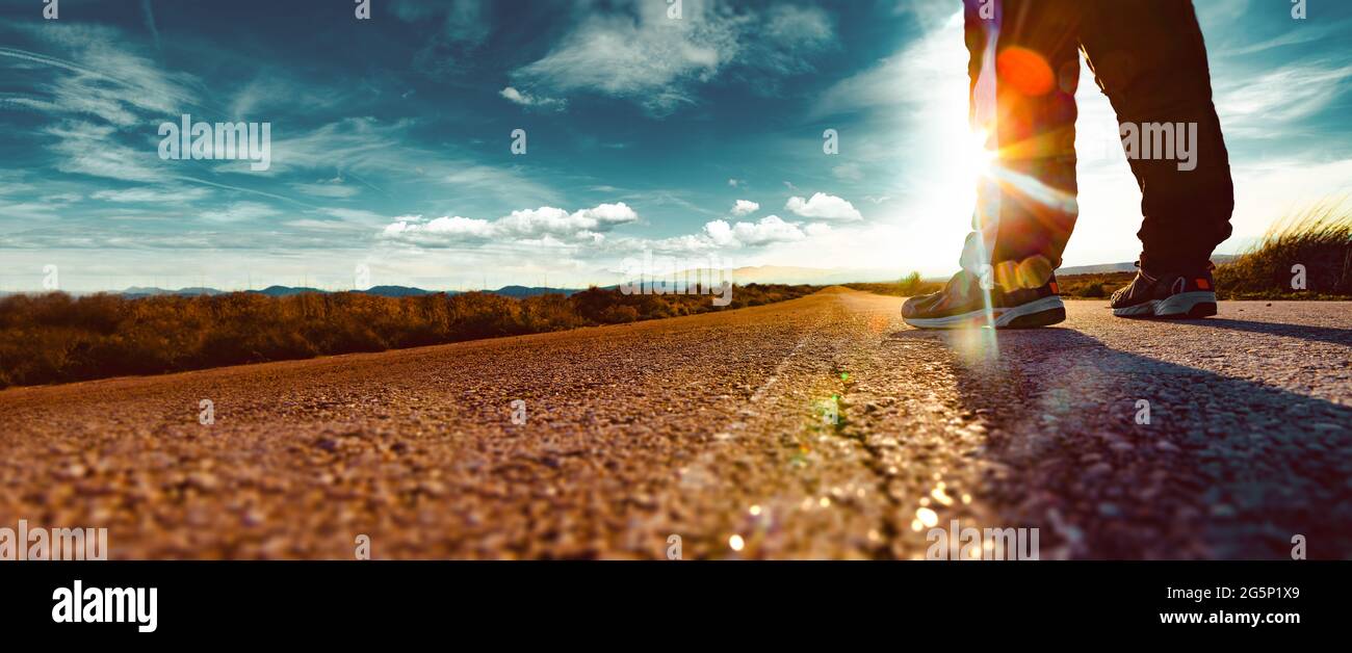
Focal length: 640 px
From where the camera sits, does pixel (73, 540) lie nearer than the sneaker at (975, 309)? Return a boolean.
True

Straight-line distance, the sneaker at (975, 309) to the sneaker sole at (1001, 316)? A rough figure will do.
~4 cm.

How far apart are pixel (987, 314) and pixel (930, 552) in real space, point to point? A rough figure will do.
~83 cm.

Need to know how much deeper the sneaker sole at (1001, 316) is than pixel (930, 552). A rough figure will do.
~71 cm.

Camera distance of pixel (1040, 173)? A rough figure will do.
~109 cm.

